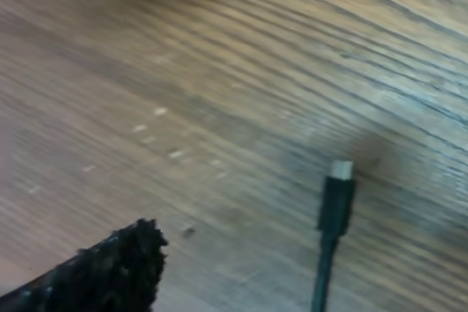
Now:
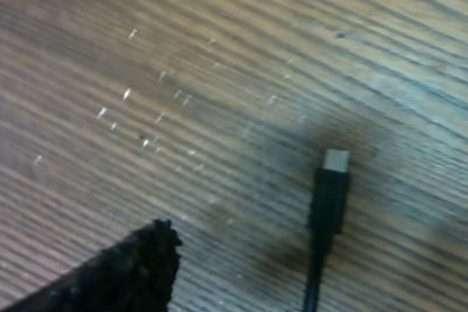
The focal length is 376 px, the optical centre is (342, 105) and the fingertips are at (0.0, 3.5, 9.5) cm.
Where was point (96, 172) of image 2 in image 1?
[134, 181]
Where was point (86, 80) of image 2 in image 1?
[124, 100]
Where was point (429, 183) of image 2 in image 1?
[427, 190]
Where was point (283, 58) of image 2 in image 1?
[293, 77]
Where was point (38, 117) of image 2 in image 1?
[87, 132]
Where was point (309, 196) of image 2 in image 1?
[318, 201]
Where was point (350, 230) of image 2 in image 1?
[355, 232]
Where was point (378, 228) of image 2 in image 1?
[380, 230]
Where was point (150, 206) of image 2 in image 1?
[179, 211]
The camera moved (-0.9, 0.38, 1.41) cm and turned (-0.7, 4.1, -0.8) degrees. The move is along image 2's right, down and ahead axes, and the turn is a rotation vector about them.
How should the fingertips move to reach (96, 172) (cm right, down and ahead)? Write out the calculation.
Match in image 1: (134, 181)
Lens distortion: small
Corrected for the turn = (134, 181) rotated by (0.7, -4.1, 0.8) degrees = (97, 176)
Parallax in y = 176 - 172 = 4 px, too small to triangulate
Estimated depth ~ 13.2 cm
Right of the camera = (x - centre x) * depth / focal length = (96 - 342) * 13.2 / 376 = -8.6 cm
Down from the camera = (y - centre y) * depth / focal length = (172 - 105) * 13.2 / 376 = 2.4 cm
From the fingertips = (right, down, depth) - fingertips = (-8.6, 2.4, 13.2) - (0.0, 3.5, 9.5) = (-8.6, -1.1, 3.7) cm
Would the fingertips close on that exact spot? no
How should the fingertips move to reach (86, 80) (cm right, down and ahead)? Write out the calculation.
Match in image 1: (124, 100)
Lens distortion: small
Corrected for the turn = (124, 100) rotated by (0.7, -4.1, 0.8) degrees = (86, 92)
Parallax in y = 92 - 80 = 12 px
Pixels from centre = 92 - 105 = -13 px
Depth = (focal length * move down - pixels from centre * move ahead) / parallax = (376 * 0.38 - (-13) * 1.41) / 12 = (142.88 - (-18.33)) / 12 = 161.21 / 12 = 13.4 cm
Right of the camera = (x - centre x) * depth / focal length = (86 - 342) * 13.4 / 376 = -9.1 cm
Down from the camera = (y - centre y) * depth / focal length = (80 - 105) * 13.4 / 376 = -0.9 cm
From the fingertips = (right, down, depth) - fingertips = (-9.1, -0.9, 13.4) - (0.0, 3.5, 9.5) = (-9.1, -4.4, 3.9) cm
Would the fingertips close on that exact spot? no
